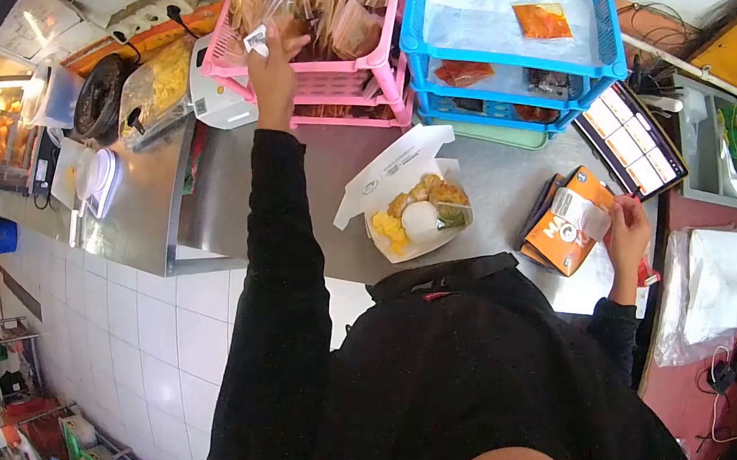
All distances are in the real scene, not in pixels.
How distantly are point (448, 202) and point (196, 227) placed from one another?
2.123ft

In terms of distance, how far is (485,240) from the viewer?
677 millimetres

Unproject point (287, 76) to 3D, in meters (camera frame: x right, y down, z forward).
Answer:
(-0.106, -0.190, 0.391)

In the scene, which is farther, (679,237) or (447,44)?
(679,237)

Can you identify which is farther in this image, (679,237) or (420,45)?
(679,237)

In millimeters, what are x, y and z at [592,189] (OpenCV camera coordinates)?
(397, -73, 514)

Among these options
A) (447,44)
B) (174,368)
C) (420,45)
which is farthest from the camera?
(174,368)

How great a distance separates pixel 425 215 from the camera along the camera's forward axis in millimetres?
657

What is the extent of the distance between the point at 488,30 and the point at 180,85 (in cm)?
73.3

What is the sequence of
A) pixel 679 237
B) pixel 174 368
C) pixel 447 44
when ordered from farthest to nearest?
pixel 174 368 → pixel 679 237 → pixel 447 44

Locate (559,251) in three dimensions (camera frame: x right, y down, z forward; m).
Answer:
(0.328, 0.038, 0.528)

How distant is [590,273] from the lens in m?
0.633

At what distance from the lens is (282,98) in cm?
39.7

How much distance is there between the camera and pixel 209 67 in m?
0.451

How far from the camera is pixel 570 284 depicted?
24.95 inches

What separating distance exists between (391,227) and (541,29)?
476 mm

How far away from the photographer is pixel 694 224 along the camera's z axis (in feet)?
1.780

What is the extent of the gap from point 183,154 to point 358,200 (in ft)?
1.636

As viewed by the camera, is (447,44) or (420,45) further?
(447,44)

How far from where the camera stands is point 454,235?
68.2cm

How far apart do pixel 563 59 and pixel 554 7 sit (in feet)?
0.314

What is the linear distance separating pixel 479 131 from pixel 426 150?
134 mm

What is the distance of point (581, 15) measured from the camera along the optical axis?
0.371 m
